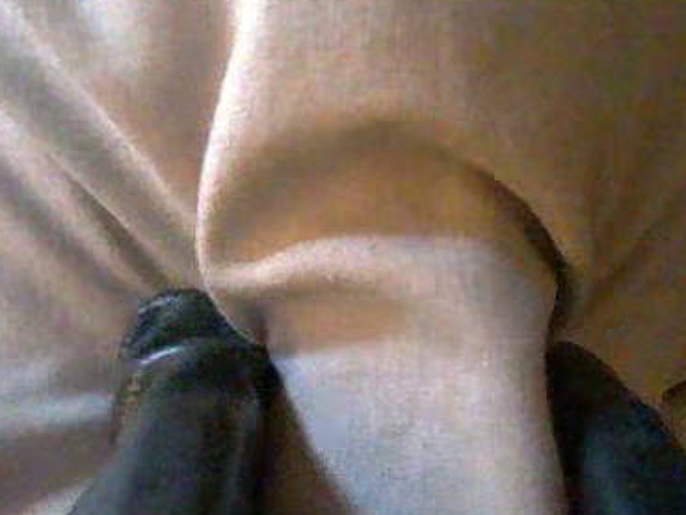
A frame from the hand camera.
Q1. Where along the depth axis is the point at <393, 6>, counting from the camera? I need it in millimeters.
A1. ~66 millimeters

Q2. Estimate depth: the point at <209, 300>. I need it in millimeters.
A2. ~84 millimeters

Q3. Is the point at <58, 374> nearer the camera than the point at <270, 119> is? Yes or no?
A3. no

